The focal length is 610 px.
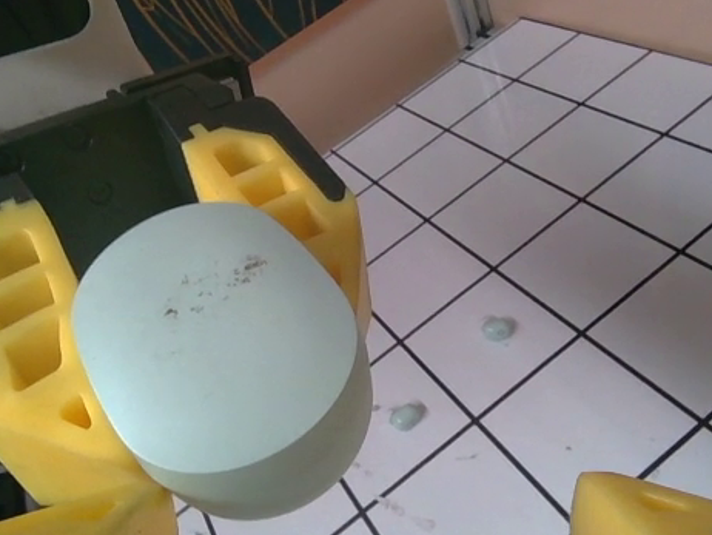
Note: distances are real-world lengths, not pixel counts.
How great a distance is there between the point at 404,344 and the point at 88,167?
1.221 feet

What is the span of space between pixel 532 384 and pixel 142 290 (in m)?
0.370

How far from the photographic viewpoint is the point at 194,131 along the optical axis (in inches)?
5.55

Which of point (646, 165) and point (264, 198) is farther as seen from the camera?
point (646, 165)

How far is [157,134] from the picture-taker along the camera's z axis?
15.6 centimetres

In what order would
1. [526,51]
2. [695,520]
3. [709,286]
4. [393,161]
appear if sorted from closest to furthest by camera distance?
1. [695,520]
2. [709,286]
3. [393,161]
4. [526,51]

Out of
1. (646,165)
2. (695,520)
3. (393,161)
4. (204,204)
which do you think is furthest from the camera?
(393,161)

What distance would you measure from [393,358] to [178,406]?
408 millimetres

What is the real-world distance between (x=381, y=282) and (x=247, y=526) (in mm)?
233

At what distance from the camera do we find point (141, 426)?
88mm

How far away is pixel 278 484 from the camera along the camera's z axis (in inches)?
3.54

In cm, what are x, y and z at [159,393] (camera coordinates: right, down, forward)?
(-2.9, 1.9, 8.9)

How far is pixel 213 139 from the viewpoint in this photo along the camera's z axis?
0.458 feet

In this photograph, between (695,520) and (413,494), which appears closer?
(695,520)

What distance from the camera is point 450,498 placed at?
1.285 ft

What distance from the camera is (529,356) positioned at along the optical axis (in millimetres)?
440

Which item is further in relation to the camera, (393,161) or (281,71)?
(281,71)

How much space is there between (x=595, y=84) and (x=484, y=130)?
12.0 centimetres

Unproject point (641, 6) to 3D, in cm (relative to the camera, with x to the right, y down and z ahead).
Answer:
(28.6, -26.1, 61.0)

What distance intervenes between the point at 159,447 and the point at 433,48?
0.830m

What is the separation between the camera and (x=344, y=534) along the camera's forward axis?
403 millimetres

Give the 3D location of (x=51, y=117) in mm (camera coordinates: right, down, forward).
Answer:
(-73, -36, 146)

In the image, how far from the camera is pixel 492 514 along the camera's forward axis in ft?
1.229
